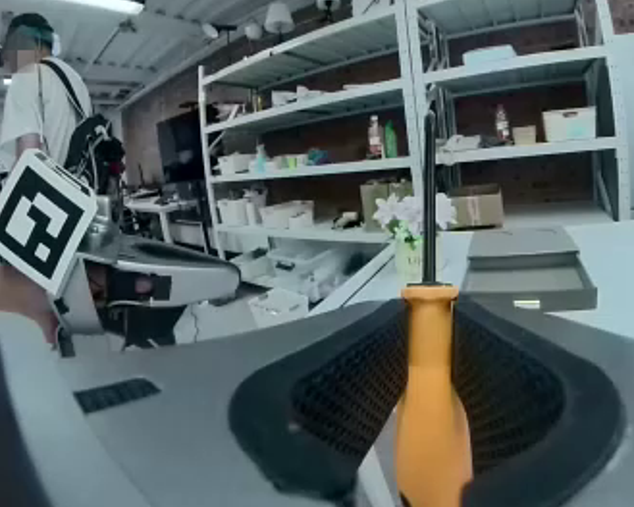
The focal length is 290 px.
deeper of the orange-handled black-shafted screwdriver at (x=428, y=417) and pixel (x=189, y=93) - pixel (x=189, y=93)
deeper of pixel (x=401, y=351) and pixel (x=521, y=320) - pixel (x=401, y=351)
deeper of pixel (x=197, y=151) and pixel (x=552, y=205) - pixel (x=197, y=151)
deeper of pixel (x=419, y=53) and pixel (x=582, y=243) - pixel (x=419, y=53)
